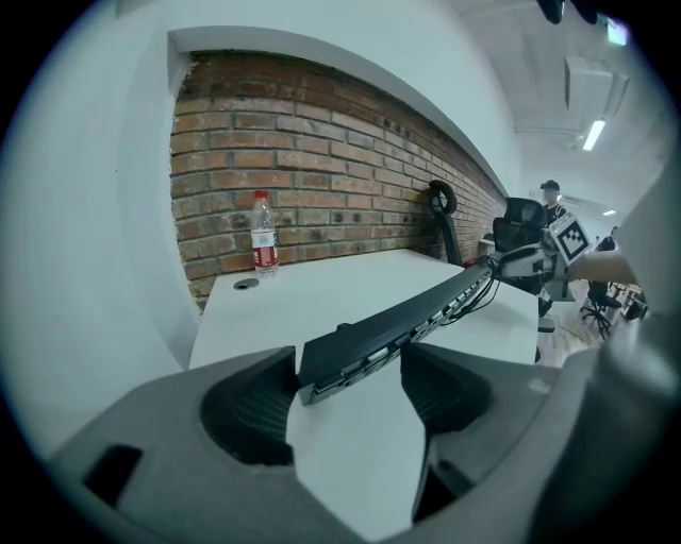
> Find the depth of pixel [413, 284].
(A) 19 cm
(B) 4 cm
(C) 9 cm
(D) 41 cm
D
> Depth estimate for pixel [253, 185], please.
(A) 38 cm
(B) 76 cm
A
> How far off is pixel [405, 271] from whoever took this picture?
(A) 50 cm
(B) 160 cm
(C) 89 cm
A
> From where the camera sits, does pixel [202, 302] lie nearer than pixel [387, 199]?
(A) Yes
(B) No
A
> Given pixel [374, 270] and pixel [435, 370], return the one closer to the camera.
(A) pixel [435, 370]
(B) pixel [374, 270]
A
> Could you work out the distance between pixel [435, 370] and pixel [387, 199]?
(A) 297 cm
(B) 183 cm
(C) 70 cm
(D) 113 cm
C
